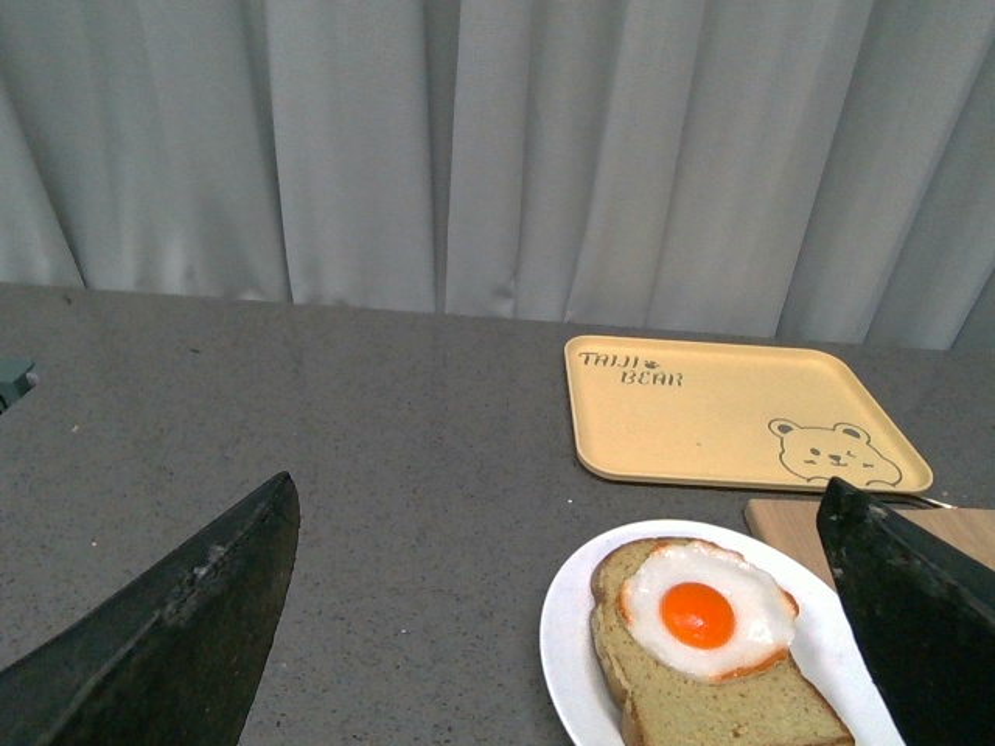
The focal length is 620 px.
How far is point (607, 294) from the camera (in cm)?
72.1
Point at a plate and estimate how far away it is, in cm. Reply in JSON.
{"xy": [576, 664], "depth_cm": 34.7}
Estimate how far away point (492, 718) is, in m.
0.34
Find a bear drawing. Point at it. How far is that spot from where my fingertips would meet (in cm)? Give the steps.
Where the fingertips would meet: at (559, 494), depth ≈ 10.2 cm
Bear drawing: at (841, 451), depth ≈ 56.5 cm
Forward = object depth − fingertip depth = 56.5 − 10.2 = 46.3 cm
Right of the fingertips ≈ 30.6 cm
Down from the fingertips ≈ 4.5 cm
Total distance = √(forward² + right² + down²) = √(46.3² + 30.6² + 4.5²) = 55.7 cm
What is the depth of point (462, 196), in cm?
65.7
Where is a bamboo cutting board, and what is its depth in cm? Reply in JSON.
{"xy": [782, 524], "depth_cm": 46.8}
